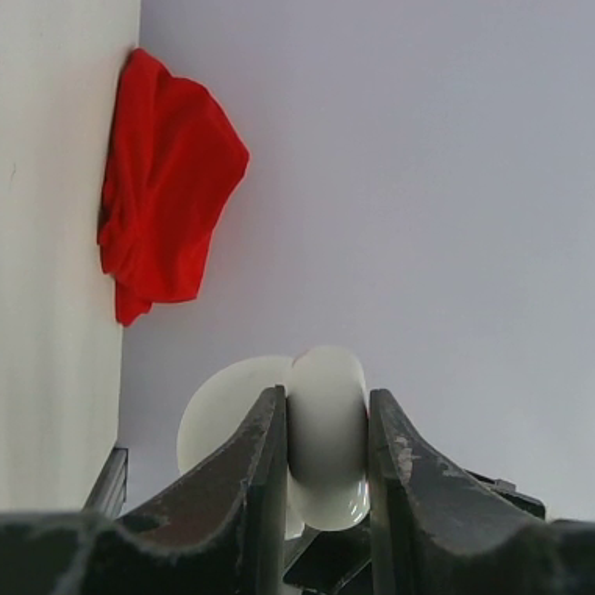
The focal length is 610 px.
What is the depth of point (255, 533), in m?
0.068
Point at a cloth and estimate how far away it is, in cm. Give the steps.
Pixel: (177, 161)
Edges: (155, 302), (189, 79)
Apparent size = √((189 − 155)² + (302 − 79)²) = 226 px
Actual size ≈ 24.3 cm
Distance = focal length × actual size ÷ apparent size = 610 × 24.3 ÷ 226 = 65.6 cm
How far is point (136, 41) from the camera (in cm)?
64.0
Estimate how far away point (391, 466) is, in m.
0.095
